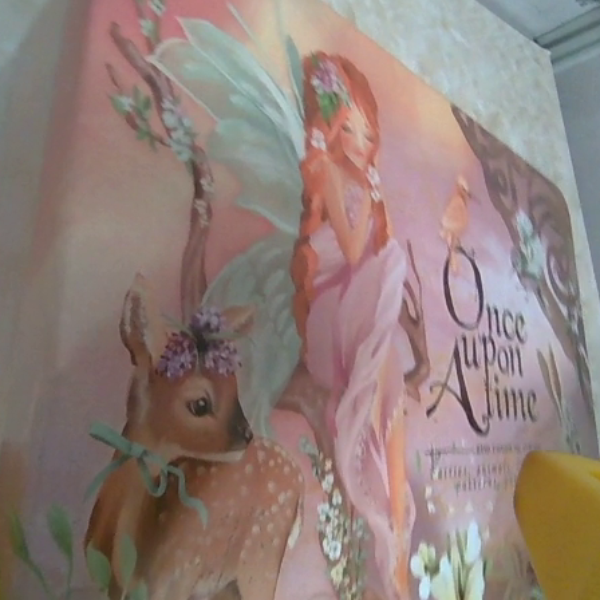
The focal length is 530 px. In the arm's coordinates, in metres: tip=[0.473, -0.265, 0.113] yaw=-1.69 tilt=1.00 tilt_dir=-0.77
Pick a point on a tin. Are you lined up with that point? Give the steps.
Tin: pixel (232, 291)
Going straight down, the gripper lands at: (238, 473)
Gap right in the picture ≈ -0.003 m
Gap up in the picture ≈ 0.034 m
Picture right, in the arm's axes = (cos(yaw), sin(yaw)) = (cos(-1.69), sin(-1.69)) = (-0.119, -0.993)
Picture up, in the arm's axes = (-sin(yaw), cos(yaw)) = (0.993, -0.119)
Move = gap right · picture right + gap up · picture up = -0.003 · (-0.119, -0.993) + 0.034 · (0.993, -0.119) = (0.034, -0.001) m
New position = tip + move = (0.473, -0.265) + (0.034, -0.001) = (0.507, -0.266) m
Distance to move = √(0.034² + (-0.001)²) = 0.034 m
Lined up (within 0.02 m)? 0.034 ≥ 0.02, so no
